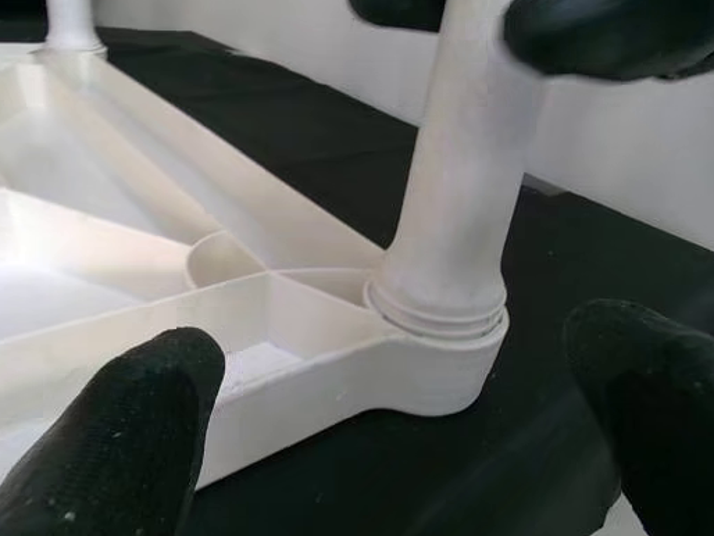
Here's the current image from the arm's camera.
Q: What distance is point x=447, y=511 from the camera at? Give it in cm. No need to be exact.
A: 18
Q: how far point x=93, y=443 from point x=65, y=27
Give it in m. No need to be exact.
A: 0.51
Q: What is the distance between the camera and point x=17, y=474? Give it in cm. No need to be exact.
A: 6
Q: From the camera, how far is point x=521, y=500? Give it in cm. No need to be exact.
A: 20
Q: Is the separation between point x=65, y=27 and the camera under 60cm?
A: yes
